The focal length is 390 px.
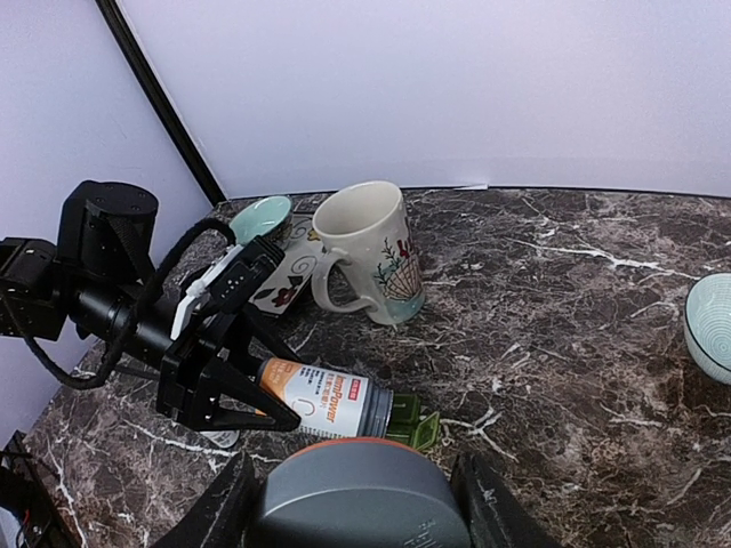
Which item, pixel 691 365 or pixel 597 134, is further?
pixel 597 134

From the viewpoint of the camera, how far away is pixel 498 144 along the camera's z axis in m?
0.540

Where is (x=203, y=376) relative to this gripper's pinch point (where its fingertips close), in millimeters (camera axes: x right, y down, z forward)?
(-98, 14, 142)

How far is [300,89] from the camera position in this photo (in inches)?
24.54

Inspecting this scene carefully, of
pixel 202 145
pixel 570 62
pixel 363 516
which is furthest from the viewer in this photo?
pixel 202 145

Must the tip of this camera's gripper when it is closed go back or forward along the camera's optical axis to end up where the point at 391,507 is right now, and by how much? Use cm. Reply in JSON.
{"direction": "back", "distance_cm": 2.6}

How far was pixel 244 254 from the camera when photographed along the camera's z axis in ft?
0.794

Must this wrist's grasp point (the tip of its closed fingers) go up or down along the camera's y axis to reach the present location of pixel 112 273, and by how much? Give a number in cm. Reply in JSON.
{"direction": "up", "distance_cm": 5.3}

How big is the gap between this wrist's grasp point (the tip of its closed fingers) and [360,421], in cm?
18.2

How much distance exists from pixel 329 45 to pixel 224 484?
0.615 m

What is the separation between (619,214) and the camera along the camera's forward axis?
427mm

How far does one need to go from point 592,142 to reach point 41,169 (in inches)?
37.44

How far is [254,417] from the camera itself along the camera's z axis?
10.60 inches

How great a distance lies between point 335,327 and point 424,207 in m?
0.244

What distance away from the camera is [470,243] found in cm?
49.2

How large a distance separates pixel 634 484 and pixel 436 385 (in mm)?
206

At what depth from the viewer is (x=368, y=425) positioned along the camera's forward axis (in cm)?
27.0

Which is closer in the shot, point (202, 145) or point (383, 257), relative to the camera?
point (383, 257)

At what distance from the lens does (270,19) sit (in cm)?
54.0

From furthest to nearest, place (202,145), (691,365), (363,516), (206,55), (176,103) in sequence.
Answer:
(202,145), (176,103), (206,55), (691,365), (363,516)

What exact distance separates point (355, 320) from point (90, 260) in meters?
0.302

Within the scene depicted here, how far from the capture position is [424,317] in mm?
428

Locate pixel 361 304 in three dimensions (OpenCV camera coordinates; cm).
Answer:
(0.7, 3.0, 39.5)

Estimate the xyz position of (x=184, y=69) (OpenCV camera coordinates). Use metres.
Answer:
(-0.357, -0.431, 0.689)

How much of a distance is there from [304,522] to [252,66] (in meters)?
0.723

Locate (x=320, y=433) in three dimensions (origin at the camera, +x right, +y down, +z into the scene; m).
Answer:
(-0.026, 0.118, 0.276)

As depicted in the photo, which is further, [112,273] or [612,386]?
[612,386]
